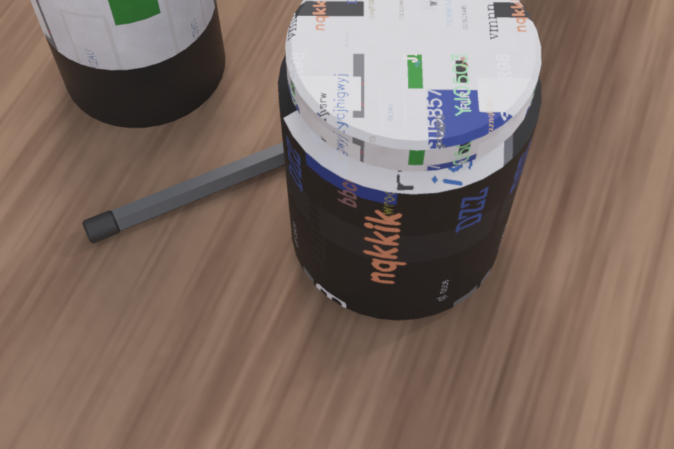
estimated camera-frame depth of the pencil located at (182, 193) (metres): 0.383
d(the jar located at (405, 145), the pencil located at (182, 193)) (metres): 0.146
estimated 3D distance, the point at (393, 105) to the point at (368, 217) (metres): 0.041
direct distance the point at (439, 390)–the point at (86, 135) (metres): 0.193
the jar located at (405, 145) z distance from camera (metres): 0.264
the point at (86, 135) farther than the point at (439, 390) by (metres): 0.062
